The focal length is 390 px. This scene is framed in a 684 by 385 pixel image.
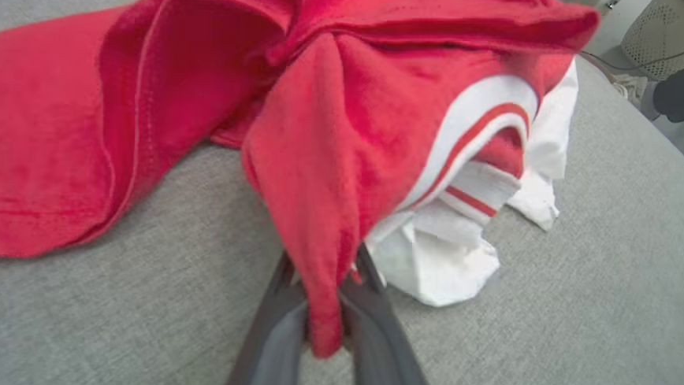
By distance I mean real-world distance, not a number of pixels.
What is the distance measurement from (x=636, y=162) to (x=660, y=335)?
0.521 feet

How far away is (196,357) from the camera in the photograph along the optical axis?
116mm

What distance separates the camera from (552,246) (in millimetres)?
221

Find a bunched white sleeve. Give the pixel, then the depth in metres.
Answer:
(438,255), 0.161 metres

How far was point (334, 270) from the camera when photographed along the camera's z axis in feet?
0.260

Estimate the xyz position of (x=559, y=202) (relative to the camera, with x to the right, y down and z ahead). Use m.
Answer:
(0.134, 0.006, 0.247)

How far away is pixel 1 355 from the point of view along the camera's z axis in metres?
0.096

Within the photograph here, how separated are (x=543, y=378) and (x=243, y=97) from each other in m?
0.178

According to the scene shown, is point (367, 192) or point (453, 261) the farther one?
point (453, 261)

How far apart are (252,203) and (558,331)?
0.159 meters

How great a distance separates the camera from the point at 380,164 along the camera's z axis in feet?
0.305

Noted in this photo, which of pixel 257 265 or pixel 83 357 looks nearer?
pixel 83 357

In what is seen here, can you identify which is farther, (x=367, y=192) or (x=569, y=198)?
(x=569, y=198)

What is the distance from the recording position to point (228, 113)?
0.157m

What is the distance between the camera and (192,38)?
123mm

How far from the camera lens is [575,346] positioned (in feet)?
0.624

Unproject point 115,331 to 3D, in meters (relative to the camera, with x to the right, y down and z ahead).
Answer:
(-0.070, 0.043, 0.111)

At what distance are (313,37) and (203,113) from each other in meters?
0.053
